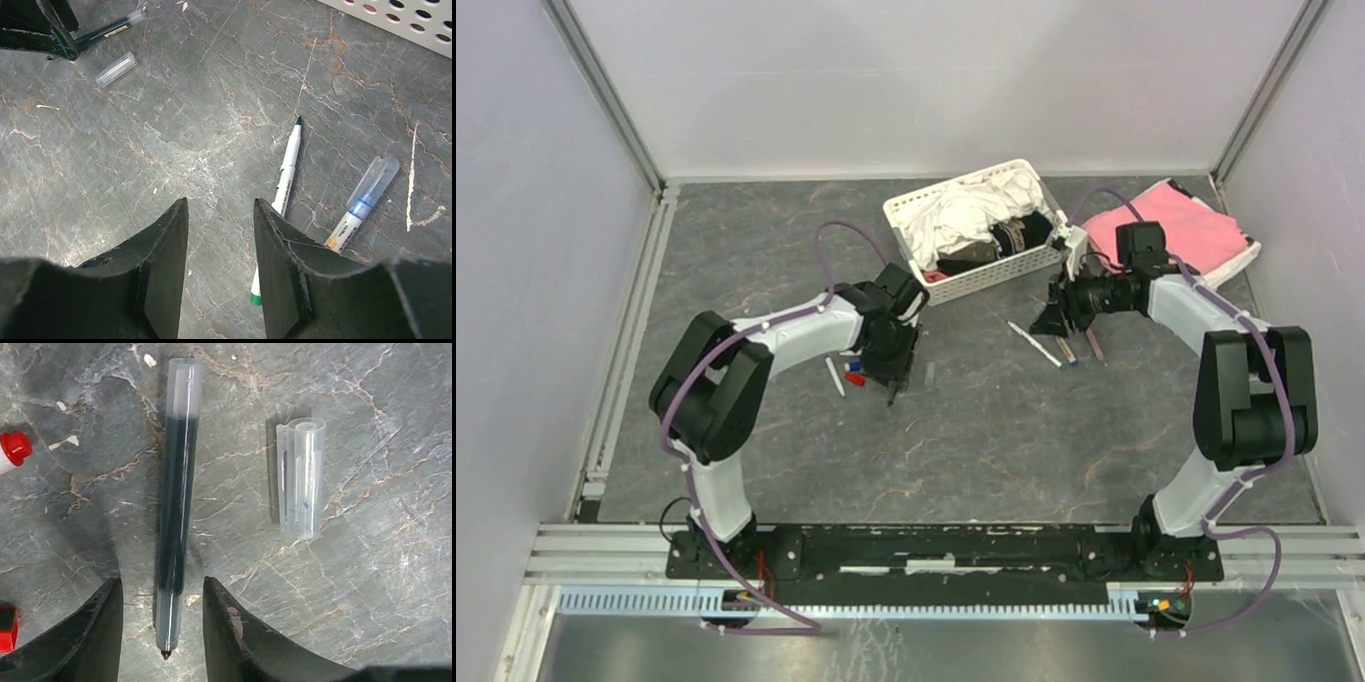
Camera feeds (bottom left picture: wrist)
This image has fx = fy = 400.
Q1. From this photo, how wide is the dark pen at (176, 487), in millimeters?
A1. Probably around 10 millimeters.

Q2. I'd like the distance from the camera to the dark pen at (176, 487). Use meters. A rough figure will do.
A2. Looks like 0.13 meters.

